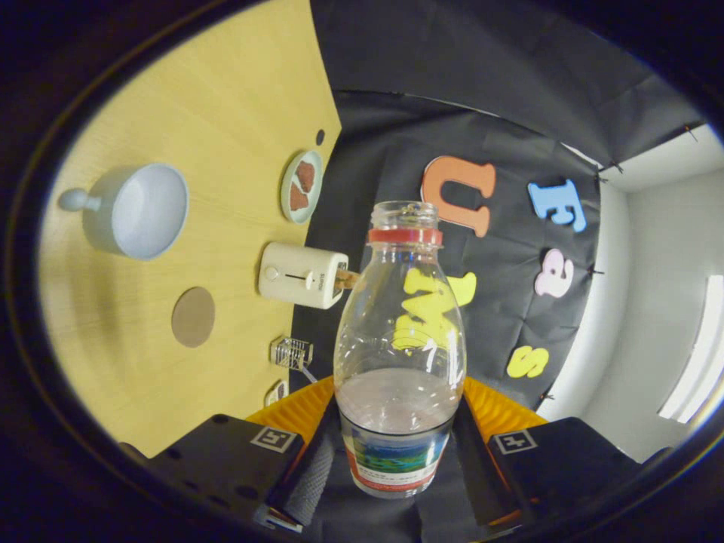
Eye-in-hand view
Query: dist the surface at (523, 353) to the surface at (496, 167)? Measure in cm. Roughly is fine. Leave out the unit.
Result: 96
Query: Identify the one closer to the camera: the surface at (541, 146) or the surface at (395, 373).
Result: surface at (395, 373)
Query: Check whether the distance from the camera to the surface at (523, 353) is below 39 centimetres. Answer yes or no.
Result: No.
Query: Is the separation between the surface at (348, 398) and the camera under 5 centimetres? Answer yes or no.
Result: No.
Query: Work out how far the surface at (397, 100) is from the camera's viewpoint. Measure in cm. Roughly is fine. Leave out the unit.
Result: 74
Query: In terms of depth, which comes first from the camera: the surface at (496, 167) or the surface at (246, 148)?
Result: surface at (246, 148)
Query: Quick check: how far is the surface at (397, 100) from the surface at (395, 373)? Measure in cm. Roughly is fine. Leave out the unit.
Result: 105
